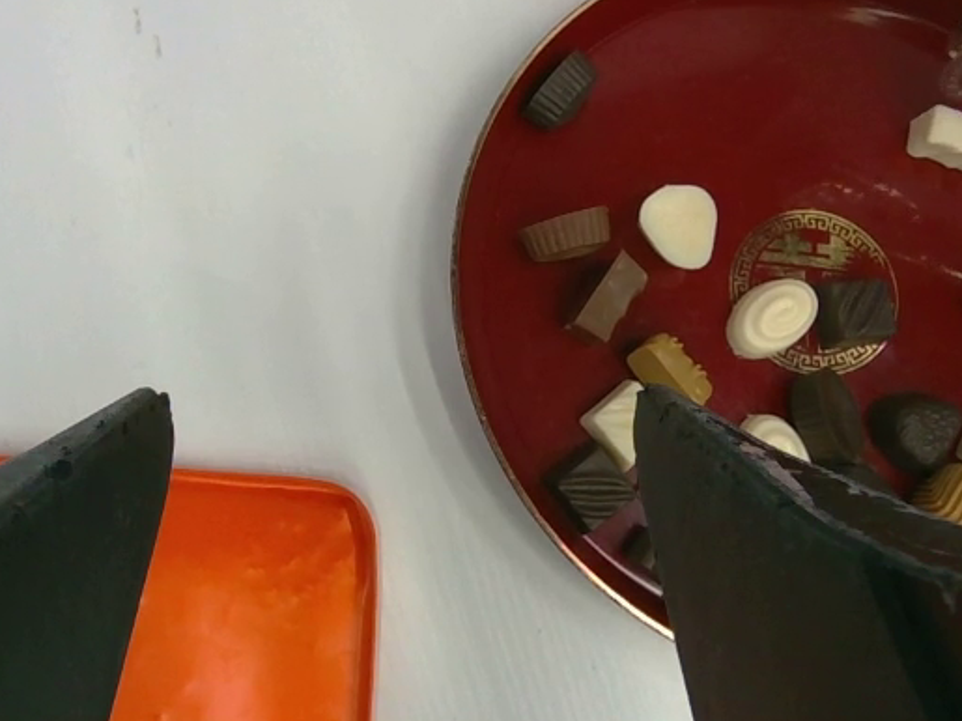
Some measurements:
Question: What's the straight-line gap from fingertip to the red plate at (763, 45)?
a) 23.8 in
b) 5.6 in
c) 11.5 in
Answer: c

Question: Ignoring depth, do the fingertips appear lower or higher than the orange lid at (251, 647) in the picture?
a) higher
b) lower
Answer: a

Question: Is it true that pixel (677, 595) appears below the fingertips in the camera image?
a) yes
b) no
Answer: a

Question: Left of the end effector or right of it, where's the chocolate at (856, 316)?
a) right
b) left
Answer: a

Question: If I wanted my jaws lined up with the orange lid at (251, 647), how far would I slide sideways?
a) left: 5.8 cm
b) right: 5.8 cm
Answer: a

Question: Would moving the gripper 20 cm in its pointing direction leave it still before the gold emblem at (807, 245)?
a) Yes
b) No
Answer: b

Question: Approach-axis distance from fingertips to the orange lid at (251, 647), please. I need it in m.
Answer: 0.011 m

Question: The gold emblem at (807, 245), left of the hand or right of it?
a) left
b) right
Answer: b

